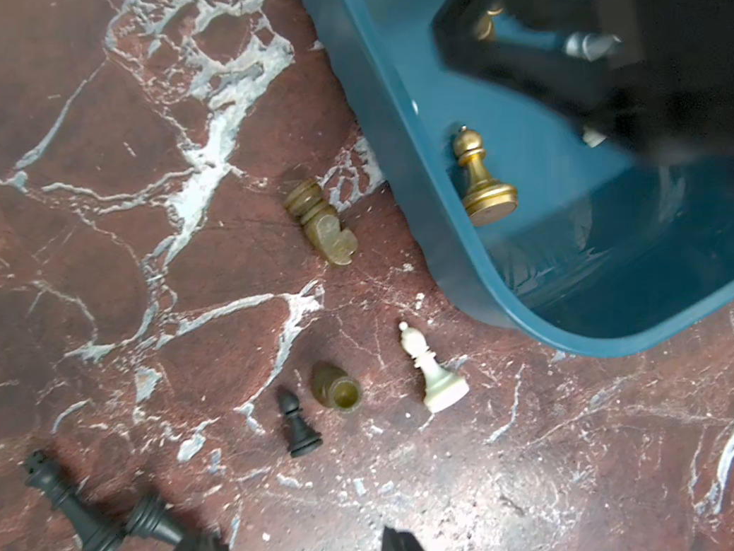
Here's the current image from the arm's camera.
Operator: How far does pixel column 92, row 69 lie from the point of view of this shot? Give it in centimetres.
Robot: Around 19 centimetres.
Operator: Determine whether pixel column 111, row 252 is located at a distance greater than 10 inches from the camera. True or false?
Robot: False
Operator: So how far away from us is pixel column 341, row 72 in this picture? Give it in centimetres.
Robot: Around 21 centimetres.
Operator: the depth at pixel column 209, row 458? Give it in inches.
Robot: It's roughly 8 inches from the lens.
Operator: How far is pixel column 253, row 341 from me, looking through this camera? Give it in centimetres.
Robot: The camera is 20 centimetres from pixel column 253, row 341.
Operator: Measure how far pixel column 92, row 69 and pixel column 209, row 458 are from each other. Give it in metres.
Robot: About 0.17 metres.
